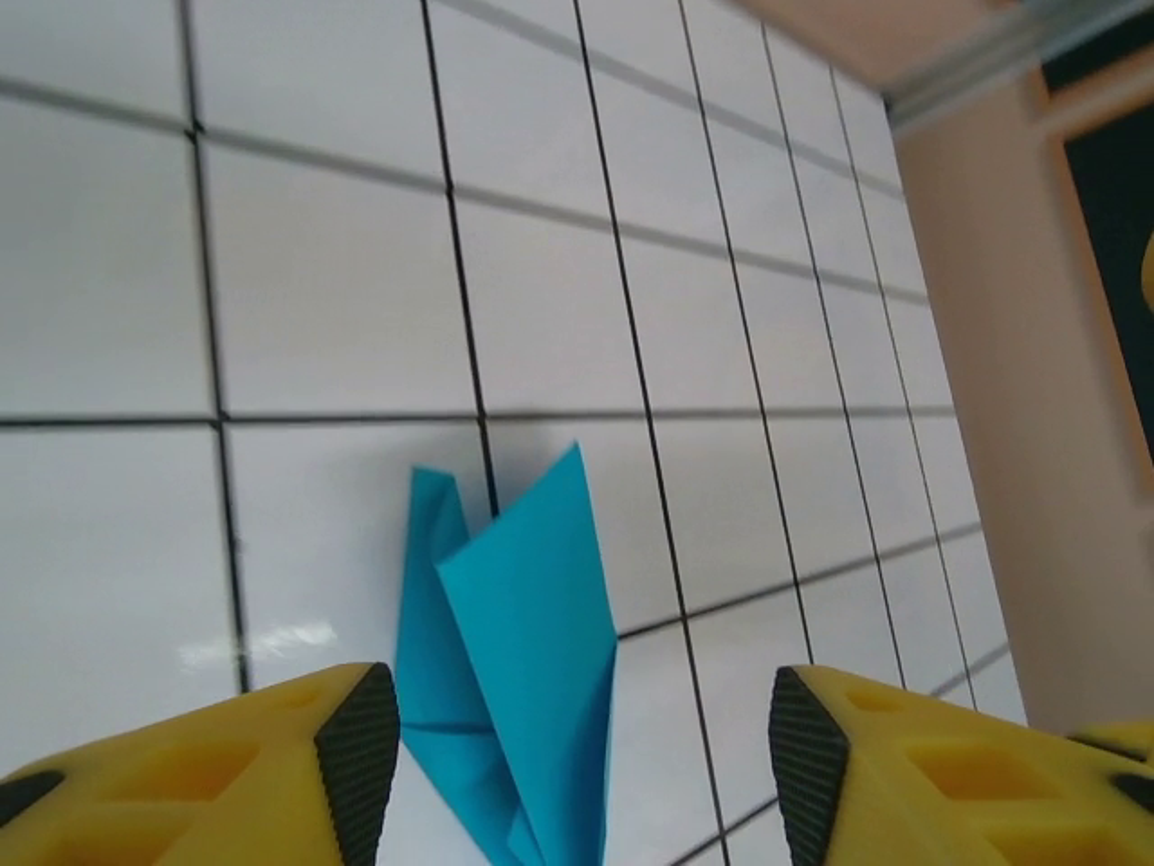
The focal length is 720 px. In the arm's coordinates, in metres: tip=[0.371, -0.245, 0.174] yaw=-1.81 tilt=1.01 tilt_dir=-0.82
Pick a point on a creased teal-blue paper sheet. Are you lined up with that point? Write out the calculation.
Creased teal-blue paper sheet: pixel (507, 635)
Spot straight below the gripper: (218, 683)
Gap right in the image ≈ 0.076 m
Gap up in the image ≈ 0.015 m
Image right, in the arm's axes = (cos(yaw), sin(yaw)) = (cos(-1.81), sin(-1.81)) = (-0.237, -0.972)
Image up, in the arm's axes = (-sin(yaw), cos(yaw)) = (0.972, -0.237)
Move = gap right · image right + gap up · image up = 0.076 · (-0.237, -0.972) + 0.015 · (0.972, -0.237) = (-0.003, -0.077) m
Target = tip + move = (0.371, -0.245) + (-0.003, -0.077) = (0.368, -0.322) m
Distance to move = √((-0.003)² + (-0.077)²) = 0.077 m
Lined up (within 0.02 m)? 0.077 ≥ 0.02, so no
